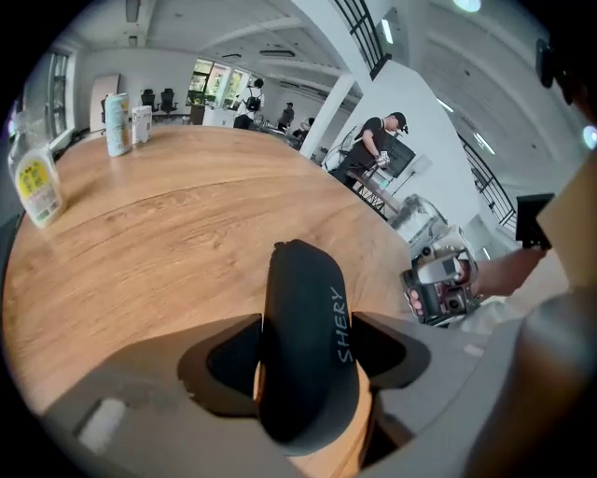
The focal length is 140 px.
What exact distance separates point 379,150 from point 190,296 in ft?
5.912

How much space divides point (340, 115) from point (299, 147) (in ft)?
6.065

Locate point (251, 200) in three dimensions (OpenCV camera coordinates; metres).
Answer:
(-0.096, -0.078, 0.247)

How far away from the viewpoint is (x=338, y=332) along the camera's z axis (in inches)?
3.49

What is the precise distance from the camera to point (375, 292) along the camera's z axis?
23.7 cm

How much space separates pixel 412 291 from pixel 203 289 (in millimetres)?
258

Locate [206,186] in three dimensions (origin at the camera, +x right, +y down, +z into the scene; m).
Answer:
(-0.176, -0.102, 0.218)

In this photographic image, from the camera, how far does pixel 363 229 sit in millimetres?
389

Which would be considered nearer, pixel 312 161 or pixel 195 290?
pixel 195 290

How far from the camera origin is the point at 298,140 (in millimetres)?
2685

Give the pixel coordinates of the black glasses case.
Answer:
(300,318)

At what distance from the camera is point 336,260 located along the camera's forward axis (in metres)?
0.246

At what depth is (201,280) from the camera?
4.99 inches

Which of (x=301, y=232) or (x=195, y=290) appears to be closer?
(x=195, y=290)

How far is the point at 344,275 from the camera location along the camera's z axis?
0.230 m

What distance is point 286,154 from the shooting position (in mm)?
553

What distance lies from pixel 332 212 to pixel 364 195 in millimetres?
3100

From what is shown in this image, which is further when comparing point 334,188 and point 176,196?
point 334,188
